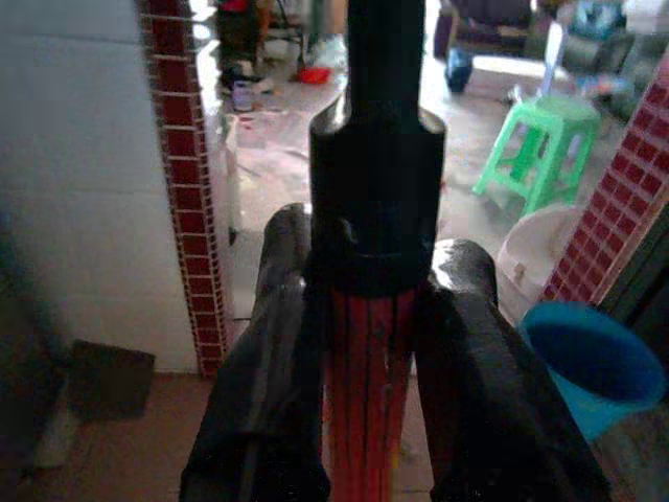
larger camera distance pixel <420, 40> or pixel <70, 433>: pixel <70, 433>
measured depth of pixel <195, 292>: 838 mm
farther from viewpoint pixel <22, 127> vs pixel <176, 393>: pixel <176, 393>
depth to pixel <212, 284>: 829 mm
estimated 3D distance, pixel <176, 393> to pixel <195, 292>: 282 mm
